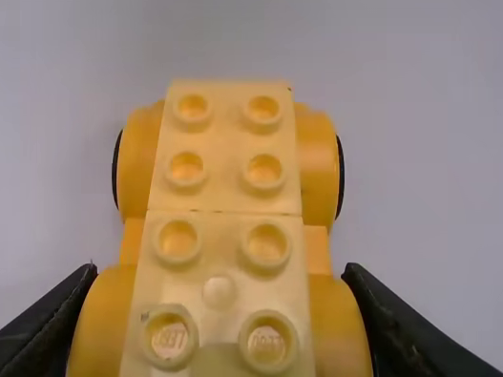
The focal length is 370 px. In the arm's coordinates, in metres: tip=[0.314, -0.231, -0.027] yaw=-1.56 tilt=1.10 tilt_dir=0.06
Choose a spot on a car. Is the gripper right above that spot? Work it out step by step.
Car: pixel (157, 148)
Going straight down, the gripper lands at: (213, 286)
Error right in the image ≈ -0.012 m
Error up in the image ≈ 0.025 m
Image right, in the arm's axes = (cos(yaw), sin(yaw)) = (cos(-1.56), sin(-1.56)) = (0.011, -1.000)
Image up, in the arm's axes = (-sin(yaw), cos(yaw)) = (1.000, 0.011)
Move = error right × image right + error up × image up = -0.012 × (0.011, -1.000) + 0.025 × (1.000, 0.011) = (0.025, 0.012) m
New position = tip + move = (0.314, -0.231) + (0.025, 0.012) = (0.339, -0.219) m
Length of the move = √(0.025² + 0.012²) = 0.028 m
Lined up (within 0.02 m)? 0.028 ≥ 0.02, so no
